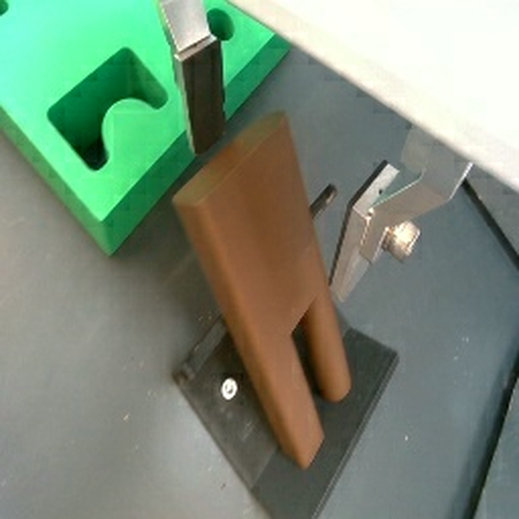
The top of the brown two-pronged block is 11.3cm above the table.
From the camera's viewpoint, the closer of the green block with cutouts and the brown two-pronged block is the brown two-pronged block.
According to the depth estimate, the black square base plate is 21.2cm from the camera.
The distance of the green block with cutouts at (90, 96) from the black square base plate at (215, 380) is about 15.9cm.
